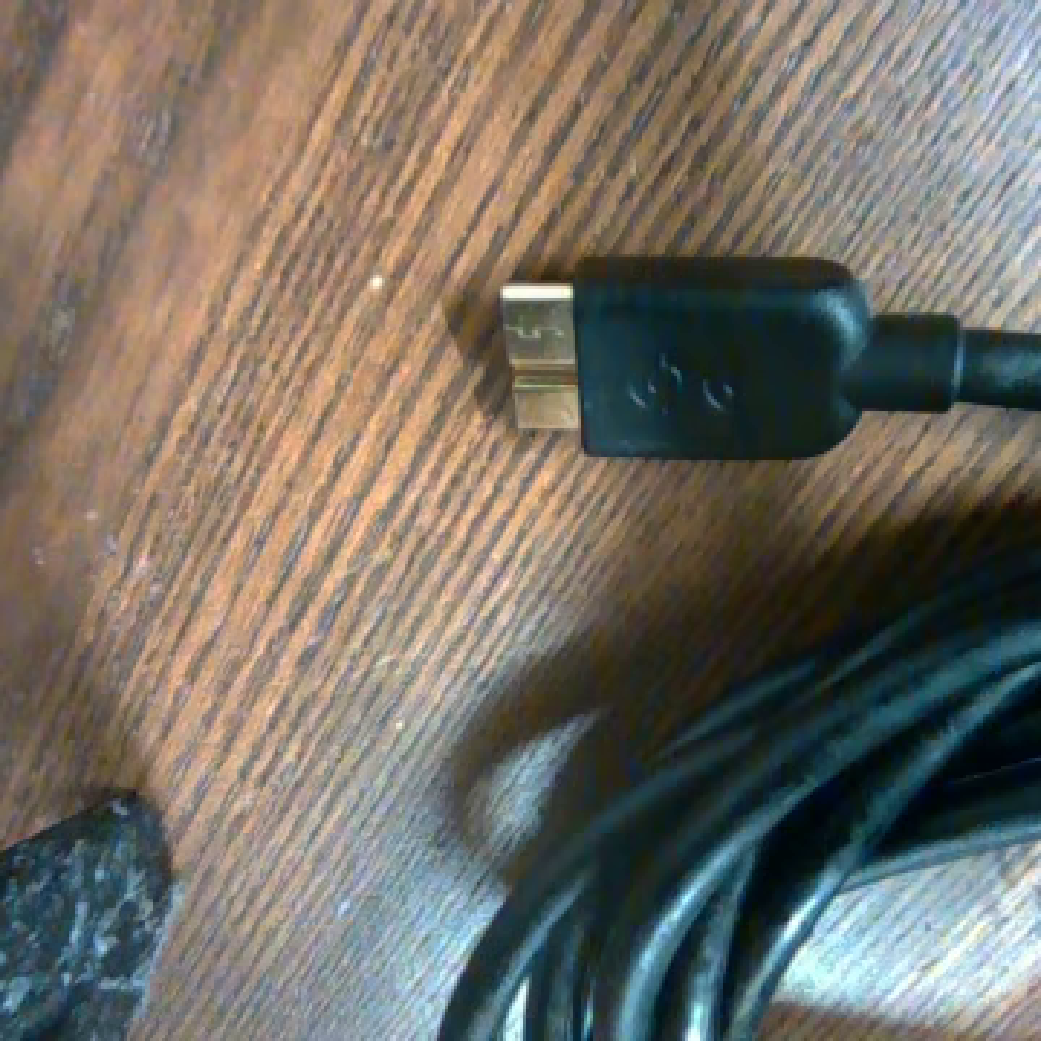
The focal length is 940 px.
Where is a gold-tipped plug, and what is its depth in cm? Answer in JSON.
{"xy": [536, 305], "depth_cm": 7.6}
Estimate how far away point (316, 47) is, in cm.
7.1
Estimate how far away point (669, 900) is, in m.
0.081
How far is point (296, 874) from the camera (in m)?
0.101
